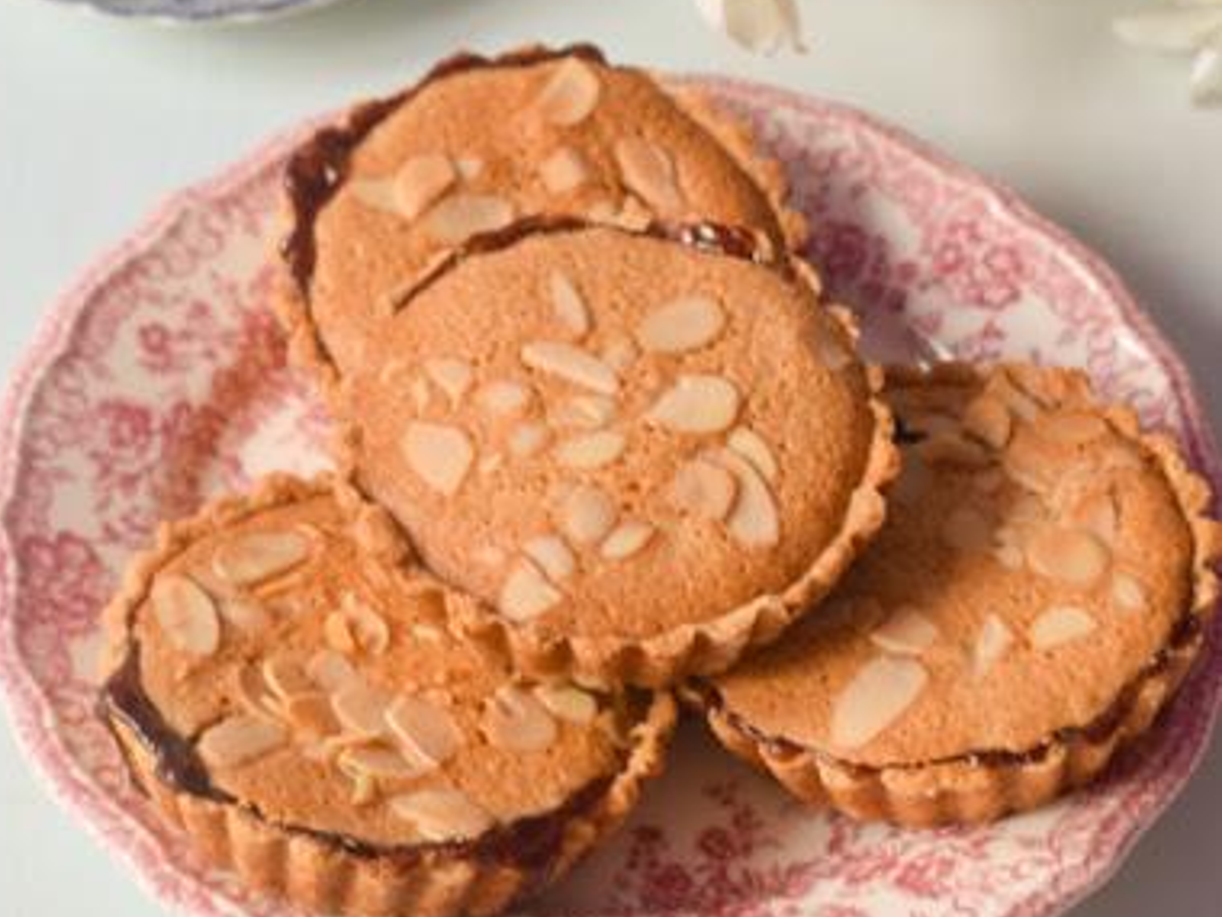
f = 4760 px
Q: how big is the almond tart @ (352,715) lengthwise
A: 10.4 cm, roughly.
